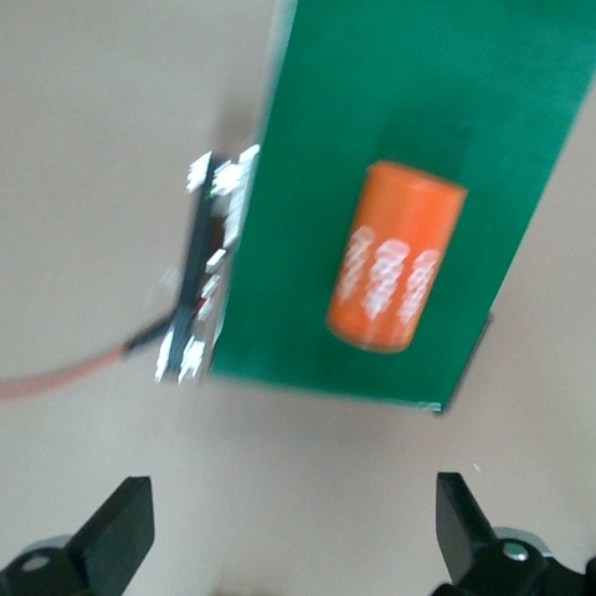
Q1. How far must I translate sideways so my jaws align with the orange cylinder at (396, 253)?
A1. 0.042 m right

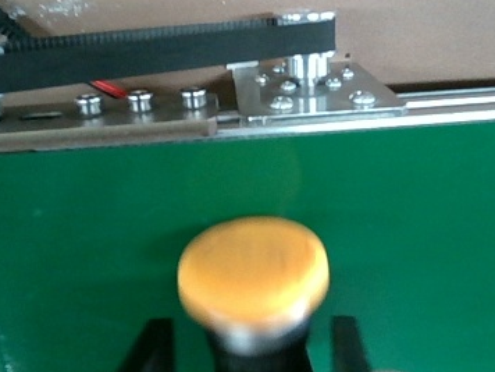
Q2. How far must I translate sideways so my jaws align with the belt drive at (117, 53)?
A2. 0.037 m left

